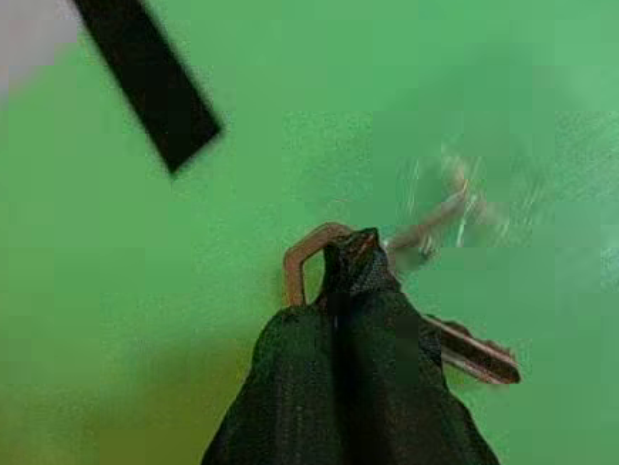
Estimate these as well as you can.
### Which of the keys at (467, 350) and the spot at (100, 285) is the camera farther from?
the spot at (100, 285)

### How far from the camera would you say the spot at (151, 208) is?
13.4 cm

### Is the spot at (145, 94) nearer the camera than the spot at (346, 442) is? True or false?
false

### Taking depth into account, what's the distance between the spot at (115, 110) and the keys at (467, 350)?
9.9 cm

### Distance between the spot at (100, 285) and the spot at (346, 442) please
8.7 cm

